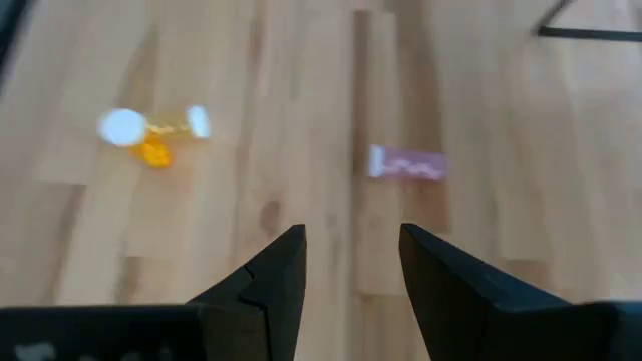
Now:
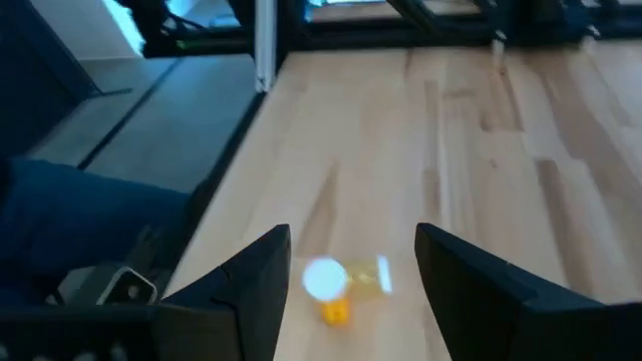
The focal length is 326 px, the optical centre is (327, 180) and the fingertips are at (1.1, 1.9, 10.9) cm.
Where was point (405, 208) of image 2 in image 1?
[228, 61]
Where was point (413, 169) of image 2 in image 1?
[239, 22]
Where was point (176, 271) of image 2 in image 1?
out of view
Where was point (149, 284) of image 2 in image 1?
out of view
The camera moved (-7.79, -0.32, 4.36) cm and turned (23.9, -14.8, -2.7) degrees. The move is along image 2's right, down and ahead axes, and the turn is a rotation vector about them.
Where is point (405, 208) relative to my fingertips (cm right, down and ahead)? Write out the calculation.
Same point in image 1: (228, 61)
Lens distortion: small
With the camera's turn undone = (228, 61) rotated by (-23.9, 14.8, 2.7) degrees = (321, 202)
Parallax in x = 321 - 405 = -84 px
Pixels from centre = 321 - 327 = -6 px
Depth = (focal length × move right - pixels from centre × move ahead) / parallax = (326 × (-7.79) - (-6) × 4.36) / (-84) = (-2539.54 - (-26.16)) / (-84) = -2513.38 / (-84) = 29.9 cm
Right of the camera = (x - centre x) × depth / focal length = (405 - 327) × 29.9 / 326 = 7.2 cm
Down from the camera = (y - centre y) × depth / focal length = (208 - 180) × 29.9 / 326 = 2.6 cm
From the fingertips = (right, down, depth) - fingertips = (7.2, 2.6, 29.9) - (1.1, 1.9, 10.9) = (6.1, 0.7, 19.0) cm
Between the fingers? no
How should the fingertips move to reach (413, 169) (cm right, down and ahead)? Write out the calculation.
Same point in image 1: (239, 22)
Lens distortion: small
With the camera's turn undone = (239, 22) rotated by (-23.9, 14.8, 2.7) degrees = (334, 170)
Parallax in x = 334 - 413 = -79 px
Pixels from centre = 334 - 327 = 7 px
Depth = (focal length × move right - pixels from centre × move ahead) / parallax = (326 × (-7.79) - 7 × 4.36) / (-79) = (-2539.54 - 30.52) / (-79) = -2570.06 / (-79) = 32.5 cm
Right of the camera = (x - centre x) × depth / focal length = (413 - 327) × 32.5 / 326 = 8.6 cm
Down from the camera = (y - centre y) × depth / focal length = (169 - 180) × 32.5 / 326 = -1.1 cm
From the fingertips = (right, down, depth) - fingertips = (8.6, -1.1, 32.5) - (1.1, 1.9, 10.9) = (7.5, -3.0, 21.6) cm
Between the fingers? no
